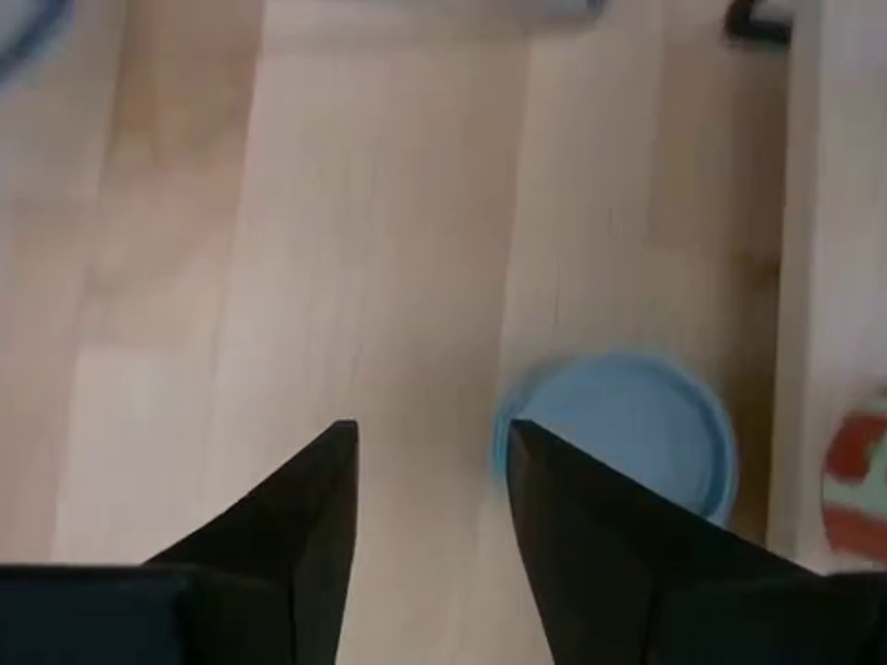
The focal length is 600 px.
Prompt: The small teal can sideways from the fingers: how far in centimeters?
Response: 6.4 to the right

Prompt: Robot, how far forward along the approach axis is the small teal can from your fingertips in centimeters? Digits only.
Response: 5.9

